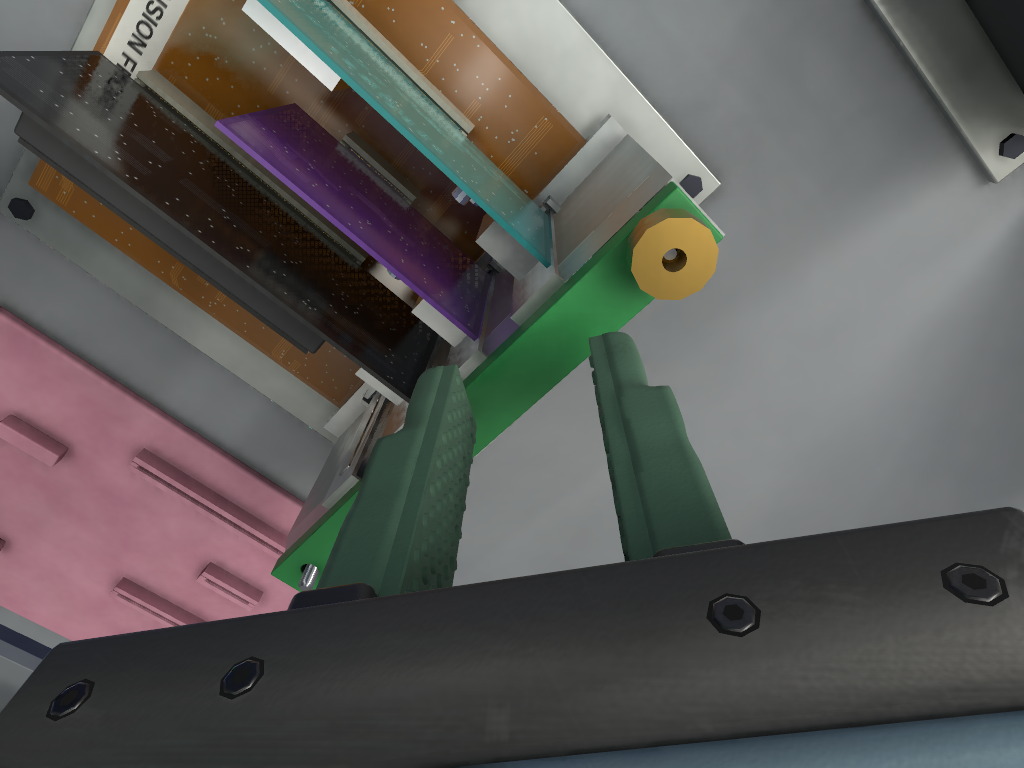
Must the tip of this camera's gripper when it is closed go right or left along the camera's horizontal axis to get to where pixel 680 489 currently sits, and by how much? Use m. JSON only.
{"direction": "right", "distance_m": 0.021}

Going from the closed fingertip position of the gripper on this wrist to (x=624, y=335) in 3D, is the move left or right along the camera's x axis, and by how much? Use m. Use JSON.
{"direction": "right", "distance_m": 0.022}

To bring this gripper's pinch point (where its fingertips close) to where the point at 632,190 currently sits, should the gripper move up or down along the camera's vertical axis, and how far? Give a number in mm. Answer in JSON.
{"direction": "up", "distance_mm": 53}

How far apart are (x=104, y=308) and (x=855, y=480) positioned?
1.216ft

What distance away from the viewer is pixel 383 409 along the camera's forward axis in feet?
0.78

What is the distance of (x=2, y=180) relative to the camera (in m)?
0.25

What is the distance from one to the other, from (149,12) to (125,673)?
0.741 feet

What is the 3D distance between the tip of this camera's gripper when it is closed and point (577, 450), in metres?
0.15

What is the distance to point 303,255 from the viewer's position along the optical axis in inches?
8.19

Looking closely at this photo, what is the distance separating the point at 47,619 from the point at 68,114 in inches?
13.51

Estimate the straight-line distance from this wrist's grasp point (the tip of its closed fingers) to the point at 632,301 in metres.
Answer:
0.04

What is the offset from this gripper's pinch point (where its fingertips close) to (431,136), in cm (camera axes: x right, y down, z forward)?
(-2.8, -7.1, 1.8)

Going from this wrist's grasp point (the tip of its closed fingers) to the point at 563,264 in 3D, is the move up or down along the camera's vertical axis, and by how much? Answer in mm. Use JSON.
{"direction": "up", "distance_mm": 34}

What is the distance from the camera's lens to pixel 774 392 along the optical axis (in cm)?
28.0

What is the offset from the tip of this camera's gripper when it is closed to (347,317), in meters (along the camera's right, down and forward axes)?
(-0.060, -0.022, 0.049)

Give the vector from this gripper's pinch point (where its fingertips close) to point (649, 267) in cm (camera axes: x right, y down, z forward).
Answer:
(2.7, -2.7, -1.4)

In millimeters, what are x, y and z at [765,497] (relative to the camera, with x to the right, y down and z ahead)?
(132, 59, 311)

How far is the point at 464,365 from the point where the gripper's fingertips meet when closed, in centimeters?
3.2

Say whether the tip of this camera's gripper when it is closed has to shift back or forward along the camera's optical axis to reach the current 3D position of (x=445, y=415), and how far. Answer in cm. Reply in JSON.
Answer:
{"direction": "back", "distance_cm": 2.3}

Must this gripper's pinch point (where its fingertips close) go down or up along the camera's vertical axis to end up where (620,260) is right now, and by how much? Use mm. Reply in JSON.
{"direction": "up", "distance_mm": 31}
